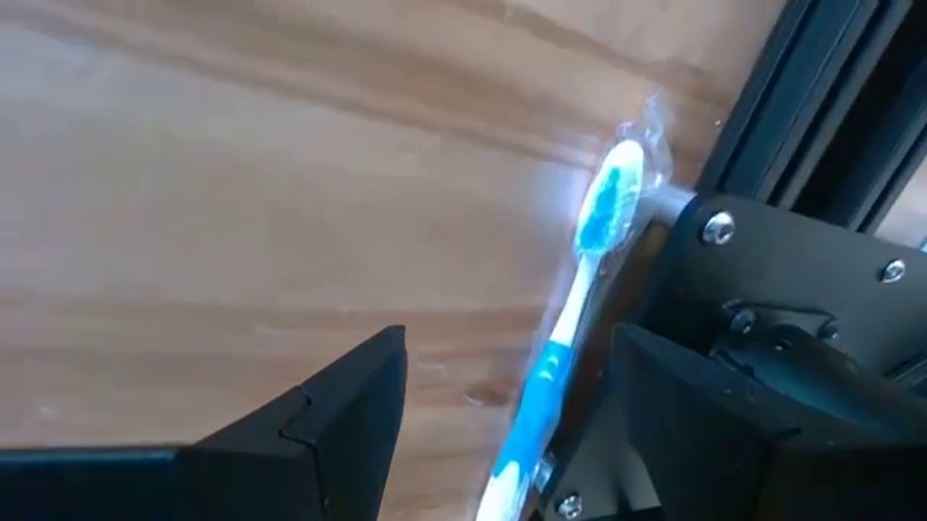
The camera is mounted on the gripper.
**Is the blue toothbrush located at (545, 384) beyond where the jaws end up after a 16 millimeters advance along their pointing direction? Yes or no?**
Yes

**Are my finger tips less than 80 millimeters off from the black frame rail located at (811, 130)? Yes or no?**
No

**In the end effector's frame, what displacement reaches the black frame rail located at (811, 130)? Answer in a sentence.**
You'd move 92 millimeters right, 43 millimeters up and 50 millimeters forward.

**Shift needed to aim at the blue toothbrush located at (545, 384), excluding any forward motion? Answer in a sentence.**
It needs 12 millimeters right and 34 millimeters down.

